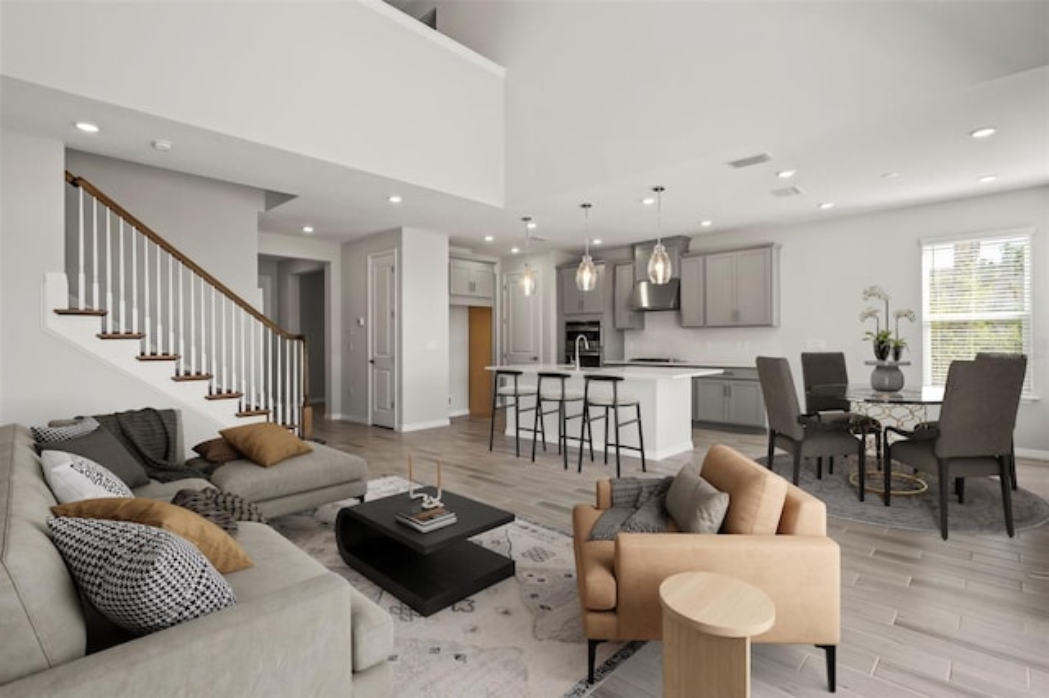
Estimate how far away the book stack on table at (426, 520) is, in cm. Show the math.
Edge pixels: (401, 523), (455, 514)
Physical size ≈ 26.8 cm
Size in pixels = √((455 - 401)² + (523 - 514)²) = 55 px
Focal length ≈ 530 px
Distance from the camera = focal length · physical size / size in pixels = 530 · 26.8 / 55 = 258.3 cm
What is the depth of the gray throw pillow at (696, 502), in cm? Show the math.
Edge pixels: (696, 463), (696, 534)
Physical size ≈ 27.3 cm
Size in pixels = 534 - 463 = 71 px
Distance from the camera = focal length · physical size / size in pixels = 530 · 27.3 / 71 = 203.8 cm
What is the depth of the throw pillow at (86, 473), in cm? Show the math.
Edge pixels: (41, 452), (133, 497)
Physical size ≈ 40.5 cm
Size in pixels = √((133 - 41)² + (497 - 452)²) = 102 px
Distance from the camera = focal length · physical size / size in pixels = 530 · 40.5 / 102 = 210.4 cm
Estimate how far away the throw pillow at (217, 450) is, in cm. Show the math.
Edge pixels: (193, 448), (241, 456)
Physical size ≈ 32.7 cm
Size in pixels = √((241 - 193)² + (456 - 448)²) = 49 px
Distance from the camera = focal length · physical size / size in pixels = 530 · 32.7 / 49 = 353.7 cm
